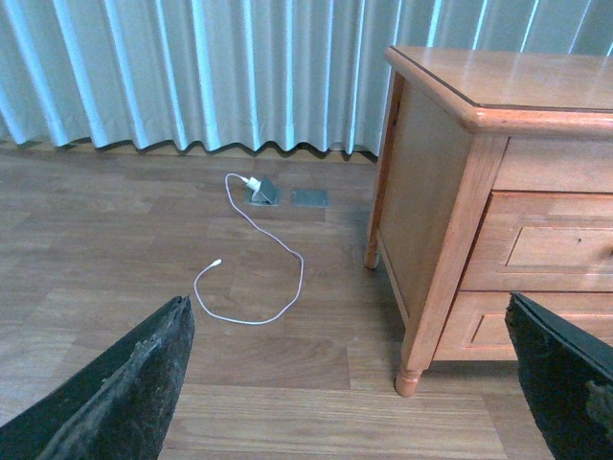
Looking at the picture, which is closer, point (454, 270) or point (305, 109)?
point (454, 270)

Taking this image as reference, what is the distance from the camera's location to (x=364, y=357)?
2.449ft

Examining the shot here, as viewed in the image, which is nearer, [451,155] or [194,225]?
[451,155]

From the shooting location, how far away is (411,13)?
4.201 feet

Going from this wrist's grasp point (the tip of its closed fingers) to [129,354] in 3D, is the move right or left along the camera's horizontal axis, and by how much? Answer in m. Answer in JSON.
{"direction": "left", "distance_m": 0.044}

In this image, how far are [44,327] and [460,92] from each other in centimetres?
88.3

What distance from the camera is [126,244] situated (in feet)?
3.41

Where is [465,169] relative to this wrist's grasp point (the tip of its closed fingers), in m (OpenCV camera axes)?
(0.161, -0.092, 0.303)

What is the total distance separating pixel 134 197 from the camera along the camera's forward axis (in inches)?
49.57

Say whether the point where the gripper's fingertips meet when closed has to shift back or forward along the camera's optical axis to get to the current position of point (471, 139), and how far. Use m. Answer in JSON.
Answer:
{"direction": "forward", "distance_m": 0.285}

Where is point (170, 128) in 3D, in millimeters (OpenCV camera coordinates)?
(-536, -423, 1509)

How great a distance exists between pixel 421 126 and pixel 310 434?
512 mm

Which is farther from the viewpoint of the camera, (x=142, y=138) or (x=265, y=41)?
(x=142, y=138)

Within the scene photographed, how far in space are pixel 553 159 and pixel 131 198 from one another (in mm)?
1192

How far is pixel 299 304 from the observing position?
872 mm

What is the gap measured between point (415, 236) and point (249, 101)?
1053 mm

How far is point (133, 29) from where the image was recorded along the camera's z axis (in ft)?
4.23

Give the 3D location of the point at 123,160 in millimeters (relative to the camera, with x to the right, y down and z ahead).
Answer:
(-727, -298, 1508)

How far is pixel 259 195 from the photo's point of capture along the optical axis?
1.27 m

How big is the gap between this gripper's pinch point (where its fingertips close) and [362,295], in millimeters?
813

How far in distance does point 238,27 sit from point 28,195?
0.90 m

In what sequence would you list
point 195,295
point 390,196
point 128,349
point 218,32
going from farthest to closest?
point 218,32 > point 195,295 > point 390,196 > point 128,349

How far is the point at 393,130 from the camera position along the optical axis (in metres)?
0.74

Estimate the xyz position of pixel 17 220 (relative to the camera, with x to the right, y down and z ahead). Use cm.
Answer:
(-85.6, -4.4, 112.2)

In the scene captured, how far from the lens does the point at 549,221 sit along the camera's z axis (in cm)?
45.5

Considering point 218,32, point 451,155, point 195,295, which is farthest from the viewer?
point 218,32

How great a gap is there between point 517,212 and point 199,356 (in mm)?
602
